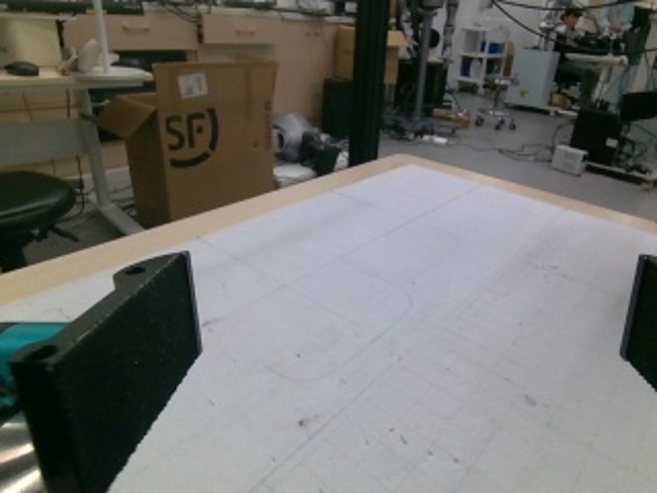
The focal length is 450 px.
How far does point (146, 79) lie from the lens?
146.8 centimetres

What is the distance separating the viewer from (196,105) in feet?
5.49

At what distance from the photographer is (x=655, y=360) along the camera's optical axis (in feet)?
0.25

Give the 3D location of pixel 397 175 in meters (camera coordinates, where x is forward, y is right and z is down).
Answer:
(0.679, 0.106, -0.109)

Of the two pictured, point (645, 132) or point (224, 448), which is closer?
point (224, 448)

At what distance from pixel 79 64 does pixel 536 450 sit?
1.58 metres

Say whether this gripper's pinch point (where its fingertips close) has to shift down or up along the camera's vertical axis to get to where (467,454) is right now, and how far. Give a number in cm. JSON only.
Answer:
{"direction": "down", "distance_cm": 10.9}

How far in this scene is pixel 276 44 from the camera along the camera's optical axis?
3.08 metres

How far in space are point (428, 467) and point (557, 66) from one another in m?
5.44

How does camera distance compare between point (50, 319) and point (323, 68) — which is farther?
point (323, 68)

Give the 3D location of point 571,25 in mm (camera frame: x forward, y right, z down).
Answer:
(3607, 2069, -1882)

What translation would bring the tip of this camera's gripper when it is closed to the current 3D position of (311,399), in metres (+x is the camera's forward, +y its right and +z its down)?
(0.165, -0.030, 0.087)

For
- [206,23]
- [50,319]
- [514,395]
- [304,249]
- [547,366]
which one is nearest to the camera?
[514,395]

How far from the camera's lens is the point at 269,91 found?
188.9 centimetres

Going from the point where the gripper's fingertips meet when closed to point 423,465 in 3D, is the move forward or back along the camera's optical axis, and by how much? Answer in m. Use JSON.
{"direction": "forward", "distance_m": 0.124}

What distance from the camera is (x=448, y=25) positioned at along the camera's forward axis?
391.6cm

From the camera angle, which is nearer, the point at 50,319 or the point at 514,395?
the point at 514,395

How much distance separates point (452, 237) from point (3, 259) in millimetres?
1110

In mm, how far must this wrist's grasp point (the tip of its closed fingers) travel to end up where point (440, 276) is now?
314

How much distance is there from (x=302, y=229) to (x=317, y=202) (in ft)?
0.27

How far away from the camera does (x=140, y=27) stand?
2455 millimetres

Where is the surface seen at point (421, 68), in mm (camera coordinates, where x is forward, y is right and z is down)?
(3661, 782, -1483)

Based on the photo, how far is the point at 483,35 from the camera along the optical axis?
189.75 inches

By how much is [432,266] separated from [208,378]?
9.22 inches

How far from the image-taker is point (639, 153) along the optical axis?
2858 mm

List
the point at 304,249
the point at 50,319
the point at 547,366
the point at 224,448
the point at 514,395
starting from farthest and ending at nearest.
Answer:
1. the point at 304,249
2. the point at 50,319
3. the point at 547,366
4. the point at 514,395
5. the point at 224,448

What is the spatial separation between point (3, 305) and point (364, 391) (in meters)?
0.29
